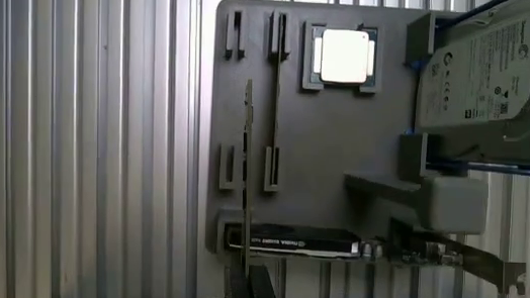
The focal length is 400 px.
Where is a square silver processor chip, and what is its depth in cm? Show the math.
Pixel: (345, 52)
Edges: (314, 55), (373, 58)
Size in the image = sqrt((373 - 314)^2 + (58 - 55)^2) = 59 px
True size ≈ 4.9 cm
Distance = focal length * true size / size in the image = 400 * 4.9 / 59 = 33.2 cm
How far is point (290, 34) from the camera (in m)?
0.33
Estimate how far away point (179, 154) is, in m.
0.34
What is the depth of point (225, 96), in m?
0.34
